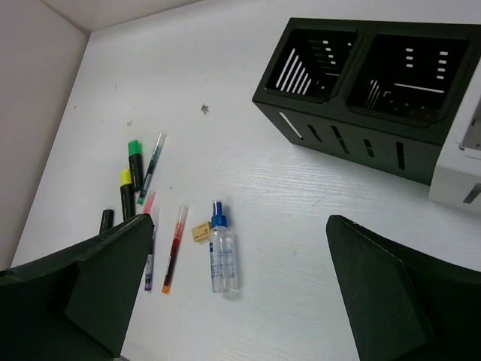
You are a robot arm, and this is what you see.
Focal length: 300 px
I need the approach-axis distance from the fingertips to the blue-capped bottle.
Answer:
Approximately 4.2 inches.
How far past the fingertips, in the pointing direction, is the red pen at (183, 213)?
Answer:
7.8 inches forward.
